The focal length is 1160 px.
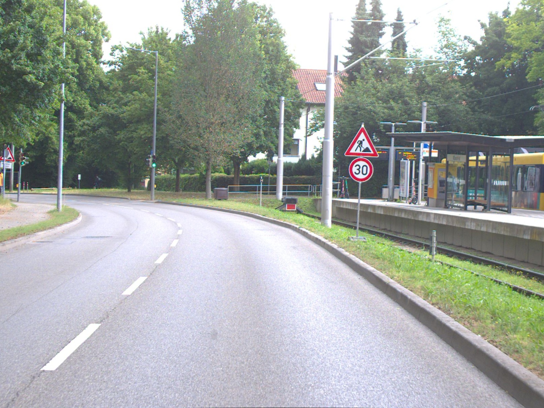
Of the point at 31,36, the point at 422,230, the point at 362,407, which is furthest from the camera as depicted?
the point at 422,230

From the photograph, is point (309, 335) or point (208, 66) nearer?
point (309, 335)

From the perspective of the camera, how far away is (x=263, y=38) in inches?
2812

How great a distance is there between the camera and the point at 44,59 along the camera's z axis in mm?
42713

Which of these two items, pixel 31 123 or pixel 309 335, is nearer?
pixel 309 335

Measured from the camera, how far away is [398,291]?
49.7 feet

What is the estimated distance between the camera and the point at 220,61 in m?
70.9

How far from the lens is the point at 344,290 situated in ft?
53.1

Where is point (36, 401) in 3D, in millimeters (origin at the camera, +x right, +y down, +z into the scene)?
(-1605, 1335, 7942)

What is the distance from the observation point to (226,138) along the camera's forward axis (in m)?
72.9

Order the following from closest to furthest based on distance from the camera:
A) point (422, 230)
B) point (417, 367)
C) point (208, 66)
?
point (417, 367), point (422, 230), point (208, 66)

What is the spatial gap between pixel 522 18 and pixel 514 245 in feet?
153

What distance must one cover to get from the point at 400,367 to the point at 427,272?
8329mm

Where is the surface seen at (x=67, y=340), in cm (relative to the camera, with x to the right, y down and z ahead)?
(-192, 127, 1097)

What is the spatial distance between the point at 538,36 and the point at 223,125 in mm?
21657

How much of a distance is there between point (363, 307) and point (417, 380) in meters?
5.14

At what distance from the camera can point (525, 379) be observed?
8077 millimetres

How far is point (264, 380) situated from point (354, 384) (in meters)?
0.68

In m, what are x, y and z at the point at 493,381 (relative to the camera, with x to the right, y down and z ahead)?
(1.68, 1.34, 8.83)

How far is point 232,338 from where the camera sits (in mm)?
11174

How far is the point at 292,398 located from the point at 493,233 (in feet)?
94.2

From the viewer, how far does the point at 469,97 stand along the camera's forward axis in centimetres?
7939

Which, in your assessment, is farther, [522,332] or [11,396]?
[522,332]
